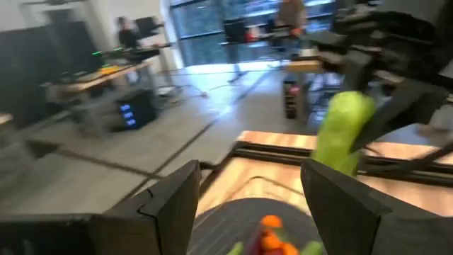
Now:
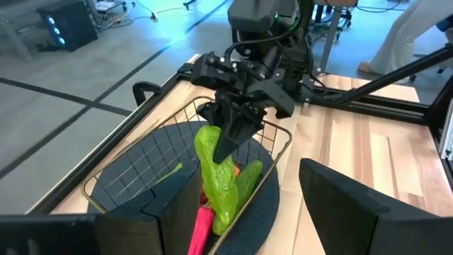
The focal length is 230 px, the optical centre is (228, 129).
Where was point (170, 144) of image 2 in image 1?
[227, 223]
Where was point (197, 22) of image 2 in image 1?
[242, 95]
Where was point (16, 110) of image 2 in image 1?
[91, 184]
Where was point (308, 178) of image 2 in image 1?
on the gripper
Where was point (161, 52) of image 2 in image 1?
[210, 125]
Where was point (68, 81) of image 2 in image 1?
[132, 156]
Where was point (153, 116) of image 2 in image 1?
[210, 195]
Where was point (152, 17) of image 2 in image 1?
[202, 95]
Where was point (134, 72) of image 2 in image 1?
[188, 144]
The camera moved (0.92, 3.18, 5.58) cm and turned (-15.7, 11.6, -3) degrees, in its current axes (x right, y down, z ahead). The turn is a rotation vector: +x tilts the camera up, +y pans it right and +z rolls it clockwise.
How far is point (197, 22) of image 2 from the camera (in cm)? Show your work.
Match in image 1: (242, 95)
Lens distortion: small
With the camera's turn undone = (242, 95) rotated by (15.7, -11.6, 3) degrees = (198, 25)
Shift in y = 25 - 22 = 3 px, too small to triangulate
Estimated depth ≈ 367.6 cm
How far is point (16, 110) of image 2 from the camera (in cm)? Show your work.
Match in image 1: (91, 184)
Lens distortion: small
With the camera's turn undone = (91, 184) rotated by (15.7, -11.6, 3) degrees = (21, 114)
Shift in x = 21 - 16 = 5 px, too small to triangulate
Estimated depth ≈ 206.5 cm
